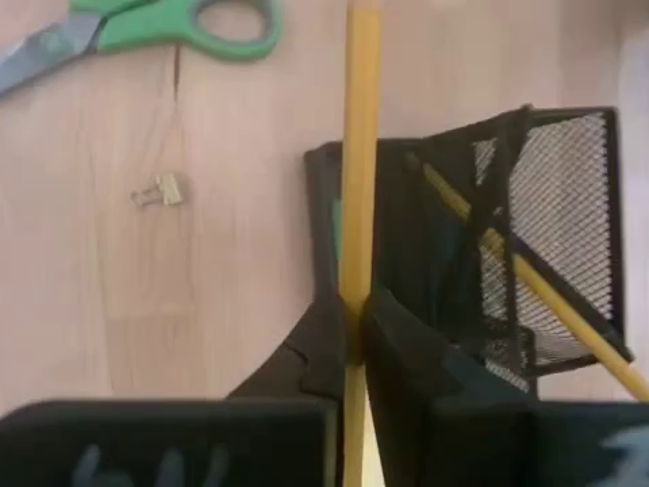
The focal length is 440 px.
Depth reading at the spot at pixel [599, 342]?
The depth is 175 mm.
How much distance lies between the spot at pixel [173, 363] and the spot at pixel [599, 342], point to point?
Approximately 194 mm.
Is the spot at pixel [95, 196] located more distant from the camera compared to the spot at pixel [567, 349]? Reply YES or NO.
YES.
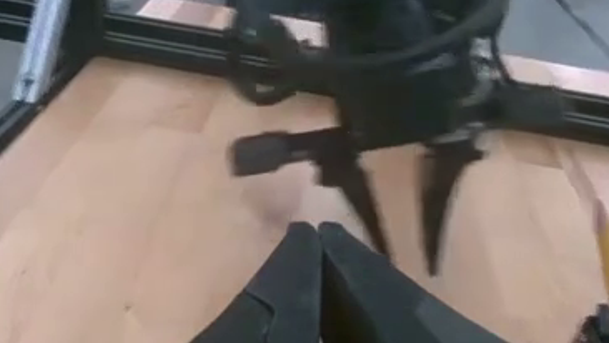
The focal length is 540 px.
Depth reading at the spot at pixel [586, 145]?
The depth is 549 mm.
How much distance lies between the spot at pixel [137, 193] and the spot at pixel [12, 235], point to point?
Approximately 87 mm.
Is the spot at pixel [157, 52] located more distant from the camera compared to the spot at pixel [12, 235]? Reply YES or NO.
YES.
